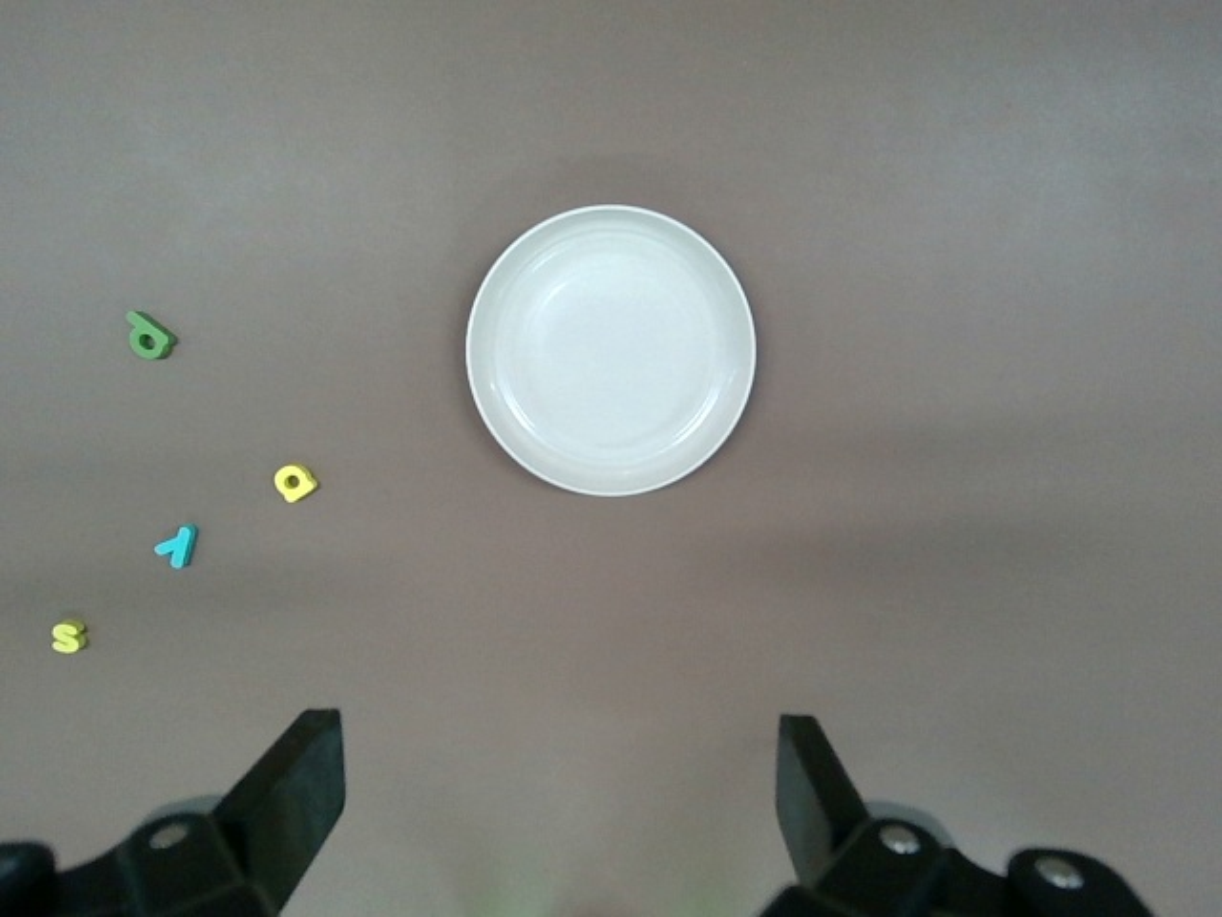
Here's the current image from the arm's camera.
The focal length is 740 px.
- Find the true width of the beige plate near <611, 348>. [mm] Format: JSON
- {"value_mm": 200}
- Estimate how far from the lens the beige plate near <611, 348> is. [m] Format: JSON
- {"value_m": 0.526}
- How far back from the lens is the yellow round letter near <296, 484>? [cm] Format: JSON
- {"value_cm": 55.2}
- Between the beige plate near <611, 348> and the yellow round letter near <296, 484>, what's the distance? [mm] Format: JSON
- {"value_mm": 257}
